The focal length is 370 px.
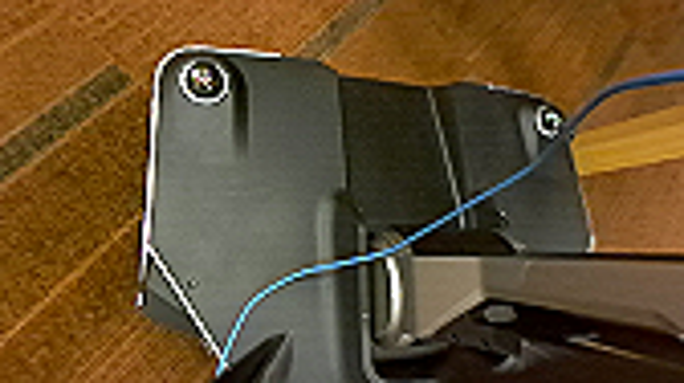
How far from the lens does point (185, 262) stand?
1.273 ft

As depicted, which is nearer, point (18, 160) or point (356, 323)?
point (356, 323)

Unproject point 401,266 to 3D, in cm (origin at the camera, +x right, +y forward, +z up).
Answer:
(6.0, 37.3, -7.6)

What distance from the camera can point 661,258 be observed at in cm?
19.3

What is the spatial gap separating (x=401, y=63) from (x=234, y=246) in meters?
0.678

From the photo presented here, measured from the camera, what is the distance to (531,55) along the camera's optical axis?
1.071 m

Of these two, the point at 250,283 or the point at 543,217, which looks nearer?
the point at 250,283

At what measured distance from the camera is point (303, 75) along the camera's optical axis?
48.6cm

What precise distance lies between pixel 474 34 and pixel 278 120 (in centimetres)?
77.6

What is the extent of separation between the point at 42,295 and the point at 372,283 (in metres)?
0.560

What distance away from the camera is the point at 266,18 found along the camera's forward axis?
2.622 feet

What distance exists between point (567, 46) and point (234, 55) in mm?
1104

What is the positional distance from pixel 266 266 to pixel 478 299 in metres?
0.224

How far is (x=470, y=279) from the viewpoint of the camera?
0.303m

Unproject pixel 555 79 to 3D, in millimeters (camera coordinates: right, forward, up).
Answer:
(633, 1091, 332)

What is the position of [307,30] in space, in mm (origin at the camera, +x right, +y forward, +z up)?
(-77, 828, 362)

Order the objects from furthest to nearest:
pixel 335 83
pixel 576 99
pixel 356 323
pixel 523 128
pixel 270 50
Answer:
1. pixel 576 99
2. pixel 270 50
3. pixel 523 128
4. pixel 335 83
5. pixel 356 323

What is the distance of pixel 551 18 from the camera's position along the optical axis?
1128mm

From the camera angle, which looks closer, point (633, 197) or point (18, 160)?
point (18, 160)

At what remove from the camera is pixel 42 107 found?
63.6cm

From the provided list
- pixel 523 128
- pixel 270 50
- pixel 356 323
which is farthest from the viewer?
pixel 270 50

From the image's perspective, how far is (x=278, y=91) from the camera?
470 mm

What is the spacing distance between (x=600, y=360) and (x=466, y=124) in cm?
43.7
